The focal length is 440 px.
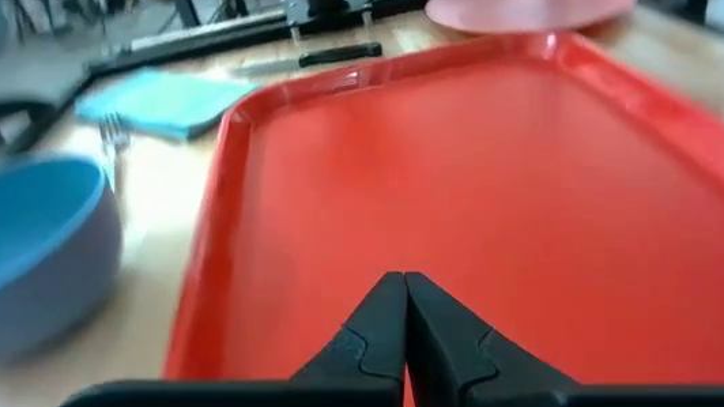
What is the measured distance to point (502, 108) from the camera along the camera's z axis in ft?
1.295

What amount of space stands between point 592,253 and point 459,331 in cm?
20.8

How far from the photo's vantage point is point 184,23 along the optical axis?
1735mm

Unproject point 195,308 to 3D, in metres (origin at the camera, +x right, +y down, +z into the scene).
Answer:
(-0.093, 0.059, 0.245)

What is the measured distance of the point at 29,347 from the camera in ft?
0.807

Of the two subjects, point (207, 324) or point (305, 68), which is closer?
point (207, 324)

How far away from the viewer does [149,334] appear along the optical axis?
0.261 m

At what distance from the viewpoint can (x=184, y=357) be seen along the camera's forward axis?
21.9cm

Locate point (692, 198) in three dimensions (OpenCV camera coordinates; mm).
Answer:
(203, -3, 266)

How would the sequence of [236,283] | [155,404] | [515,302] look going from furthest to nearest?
1. [236,283]
2. [515,302]
3. [155,404]

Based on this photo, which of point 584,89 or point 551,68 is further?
point 551,68

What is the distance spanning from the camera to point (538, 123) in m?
0.364

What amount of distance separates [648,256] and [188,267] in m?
0.267

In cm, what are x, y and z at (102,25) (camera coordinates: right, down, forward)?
(-281.1, -193.1, 484.0)

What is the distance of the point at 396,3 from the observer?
0.684 meters

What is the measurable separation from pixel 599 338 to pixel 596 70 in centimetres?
27.8

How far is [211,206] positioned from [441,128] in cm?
20.2

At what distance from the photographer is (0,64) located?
13.963ft

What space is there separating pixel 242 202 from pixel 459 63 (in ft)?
0.922

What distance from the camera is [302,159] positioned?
386 mm

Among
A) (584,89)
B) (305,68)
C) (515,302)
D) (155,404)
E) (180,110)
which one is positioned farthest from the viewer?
(305,68)

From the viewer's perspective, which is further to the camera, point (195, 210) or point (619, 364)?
point (195, 210)

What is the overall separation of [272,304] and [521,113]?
0.866 ft
